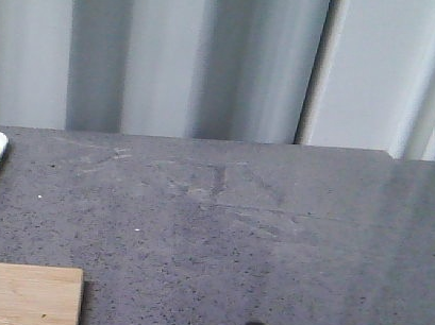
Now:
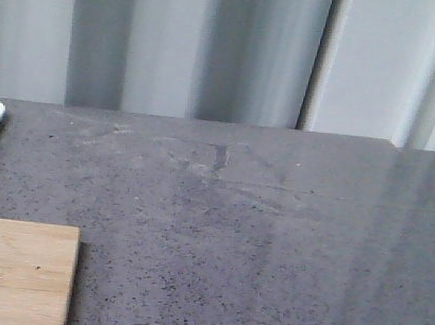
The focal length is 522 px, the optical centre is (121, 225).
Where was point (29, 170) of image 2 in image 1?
[32, 205]
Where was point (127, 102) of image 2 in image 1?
[126, 123]
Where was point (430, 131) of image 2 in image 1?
[428, 138]
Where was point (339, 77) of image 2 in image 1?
[335, 91]
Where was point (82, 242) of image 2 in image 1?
[86, 282]
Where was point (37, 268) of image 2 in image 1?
[43, 316]
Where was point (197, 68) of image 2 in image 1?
[193, 88]
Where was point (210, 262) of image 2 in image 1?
[209, 297]
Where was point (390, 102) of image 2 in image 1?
[386, 114]
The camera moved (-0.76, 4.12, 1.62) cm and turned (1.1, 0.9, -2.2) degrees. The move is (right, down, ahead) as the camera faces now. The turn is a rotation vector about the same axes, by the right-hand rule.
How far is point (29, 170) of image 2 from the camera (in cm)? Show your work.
In image 1: (32, 205)
Lens distortion: small
With the camera's turn undone = (32, 205) rotated by (-1.1, -0.9, 2.2) degrees = (24, 211)
Shift in y = 211 - 170 = 41 px
Pixels from centre = 211 - 225 = -14 px
Depth = (focal length · move down - pixels from centre · move ahead) / shift = (522 · 4.12 - (-14) · 1.62) / 41 = (2150.64 - (-22.68)) / 41 = 2173.32 / 41 = 53.0 cm
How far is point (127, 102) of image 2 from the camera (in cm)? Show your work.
In image 1: (126, 123)
Lens distortion: small
With the camera's turn undone = (126, 123) rotated by (-1.1, -0.9, 2.2) degrees = (122, 133)
Shift in y = 133 - 102 = 31 px
Pixels from centre = 133 - 225 = -92 px
Depth = (focal length · move down - pixels from centre · move ahead) / shift = (522 · 4.12 - (-92) · 1.62) / 31 = (2150.64 - (-149.04)) / 31 = 2299.68 / 31 = 74.2 cm
